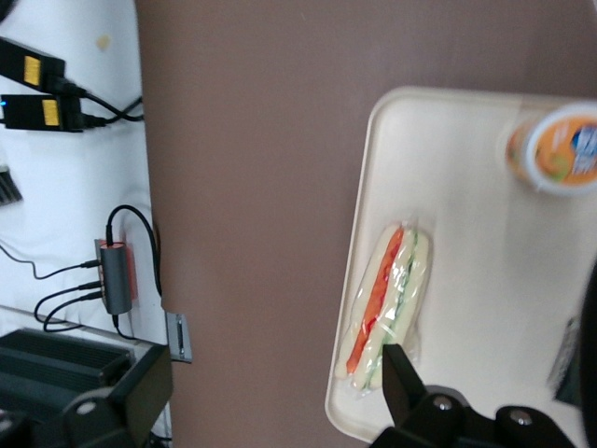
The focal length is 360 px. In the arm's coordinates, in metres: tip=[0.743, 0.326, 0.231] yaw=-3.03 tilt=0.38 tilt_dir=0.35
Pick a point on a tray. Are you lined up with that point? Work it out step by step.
Tray: at (515, 247)
Going straight down, the gripper lands at: (375, 231)
Gap right in the picture ≈ 0.125 m
Gap up in the picture ≈ -0.008 m
Picture right, in the arm's axes = (cos(yaw), sin(yaw)) = (cos(-3.03), sin(-3.03)) = (-0.994, -0.111)
Picture up, in the arm's axes = (-sin(yaw), cos(yaw)) = (0.111, -0.994)
Move = gap right × picture right + gap up × picture up = 0.125 × (-0.994, -0.111) + (-0.008) × (0.111, -0.994) = (-0.125, -0.006) m
Target = tip + move = (0.743, 0.326) + (-0.125, -0.006) = (0.618, 0.320) m
Length of the move = √((-0.125)² + (-0.006)²) = 0.125 m
Lined up (within 0.02 m)? 0.125 ≥ 0.02, so no
